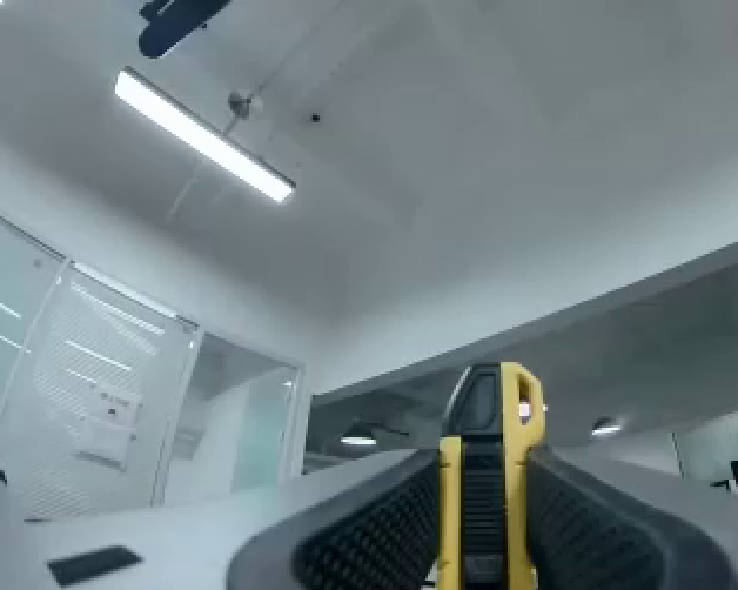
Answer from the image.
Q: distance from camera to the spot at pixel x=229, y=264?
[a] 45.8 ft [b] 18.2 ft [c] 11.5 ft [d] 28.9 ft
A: c
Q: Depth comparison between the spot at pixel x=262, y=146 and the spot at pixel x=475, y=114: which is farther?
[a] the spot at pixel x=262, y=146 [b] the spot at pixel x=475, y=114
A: a
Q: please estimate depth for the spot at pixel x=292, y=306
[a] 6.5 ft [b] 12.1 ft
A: b
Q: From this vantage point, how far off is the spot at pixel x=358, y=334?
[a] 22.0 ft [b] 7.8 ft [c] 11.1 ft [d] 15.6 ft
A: c
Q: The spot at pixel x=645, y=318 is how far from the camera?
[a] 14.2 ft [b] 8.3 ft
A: a
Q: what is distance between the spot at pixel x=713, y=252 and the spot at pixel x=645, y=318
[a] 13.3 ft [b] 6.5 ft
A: a
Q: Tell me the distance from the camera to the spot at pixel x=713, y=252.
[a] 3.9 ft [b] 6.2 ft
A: a
